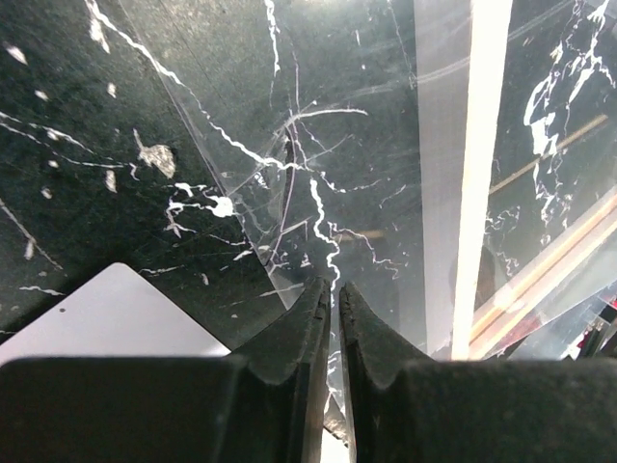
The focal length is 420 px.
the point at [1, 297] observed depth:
9.2 cm
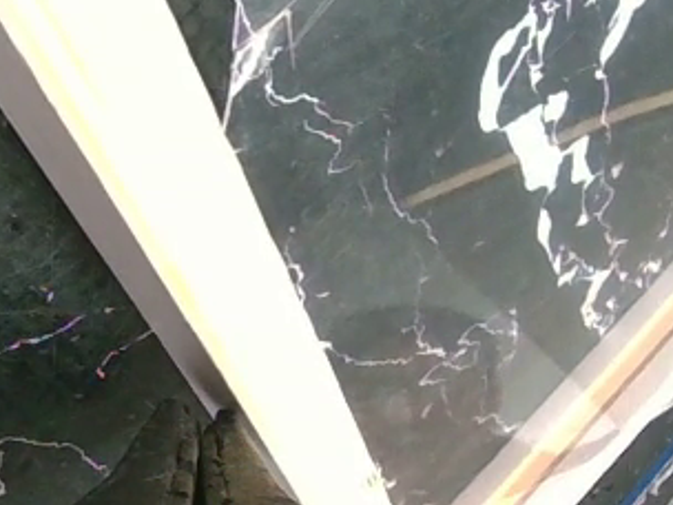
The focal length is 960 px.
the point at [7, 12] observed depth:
9.5 cm
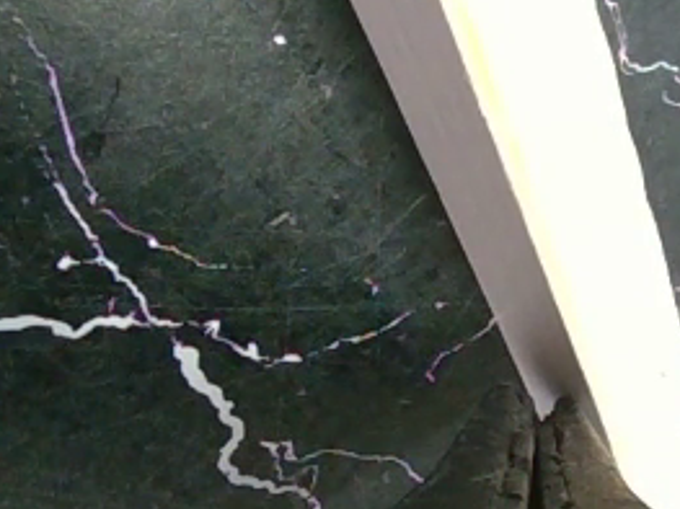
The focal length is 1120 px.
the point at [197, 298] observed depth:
12.2 cm
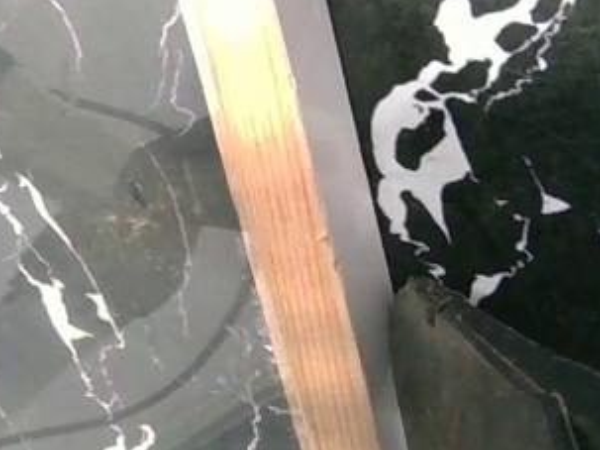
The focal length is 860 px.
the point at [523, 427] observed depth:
9.5 cm
